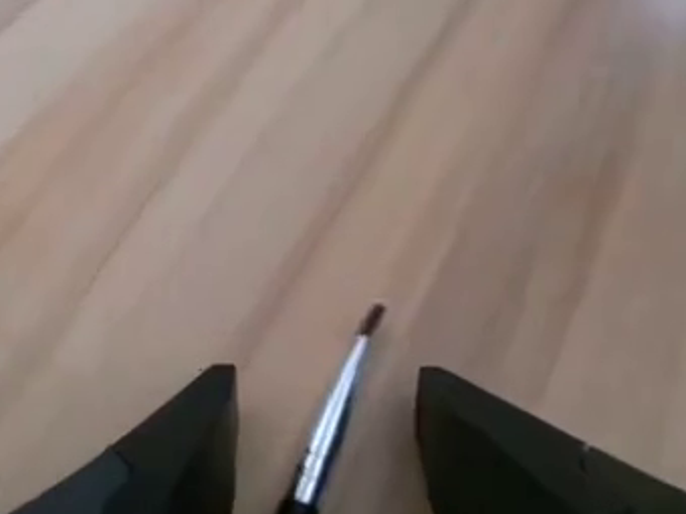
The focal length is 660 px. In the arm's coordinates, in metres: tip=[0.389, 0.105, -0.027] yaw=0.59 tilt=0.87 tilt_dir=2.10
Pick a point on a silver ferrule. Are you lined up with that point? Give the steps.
Silver ferrule: at (331, 424)
Going straight down, the gripper lands at: (332, 401)
Error right in the image ≈ -0.001 m
Error up in the image ≈ -0.005 m
Image right, in the arm's axes = (cos(yaw), sin(yaw)) = (cos(0.59), sin(0.59)) = (0.831, 0.556)
Image up, in the arm's axes = (-sin(yaw), cos(yaw)) = (-0.556, 0.831)
Move = error right × image right + error up × image up = -0.001 × (0.831, 0.556) + (-0.005) × (-0.556, 0.831) = (0.002, -0.005) m
New position = tip + move = (0.389, 0.105) + (0.002, -0.005) = (0.391, 0.100) m
Distance to move = √(0.002² + (-0.005)²) = 0.005 m
Lined up (within 0.02 m)? 0.005 < 0.02, so yes
